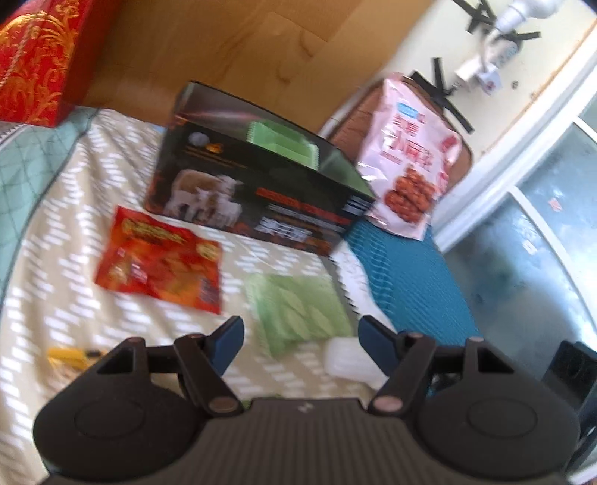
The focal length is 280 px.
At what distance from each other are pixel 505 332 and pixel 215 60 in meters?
0.72

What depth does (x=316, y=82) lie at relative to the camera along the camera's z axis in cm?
33.6

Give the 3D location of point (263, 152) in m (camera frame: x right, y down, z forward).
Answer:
(-0.030, -0.074, 0.187)

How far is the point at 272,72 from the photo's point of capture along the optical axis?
0.31m

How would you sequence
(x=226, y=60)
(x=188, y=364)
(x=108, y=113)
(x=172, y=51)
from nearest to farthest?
(x=188, y=364)
(x=108, y=113)
(x=172, y=51)
(x=226, y=60)

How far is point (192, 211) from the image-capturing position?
20.6 centimetres

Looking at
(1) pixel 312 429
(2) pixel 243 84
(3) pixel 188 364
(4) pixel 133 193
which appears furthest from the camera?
(2) pixel 243 84

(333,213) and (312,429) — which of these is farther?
(333,213)

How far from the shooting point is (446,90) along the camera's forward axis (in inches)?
15.25

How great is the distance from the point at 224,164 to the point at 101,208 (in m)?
0.10

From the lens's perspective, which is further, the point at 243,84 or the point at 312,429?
the point at 243,84

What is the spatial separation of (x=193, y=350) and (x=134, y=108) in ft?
1.15

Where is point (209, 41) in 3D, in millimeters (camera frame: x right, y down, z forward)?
(-117, -263, 250)

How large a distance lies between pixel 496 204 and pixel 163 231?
0.67 metres

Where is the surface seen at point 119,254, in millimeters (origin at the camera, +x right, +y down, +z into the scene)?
(-116, -1, 146)

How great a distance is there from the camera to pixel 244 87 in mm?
323

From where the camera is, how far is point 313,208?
24.0 cm

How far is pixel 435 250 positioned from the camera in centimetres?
52.8

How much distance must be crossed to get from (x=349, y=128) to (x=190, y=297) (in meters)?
0.36

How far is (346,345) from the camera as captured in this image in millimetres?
206

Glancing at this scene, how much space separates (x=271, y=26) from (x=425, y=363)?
0.37m

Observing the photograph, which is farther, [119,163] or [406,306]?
[406,306]

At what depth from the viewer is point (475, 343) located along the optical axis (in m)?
0.09
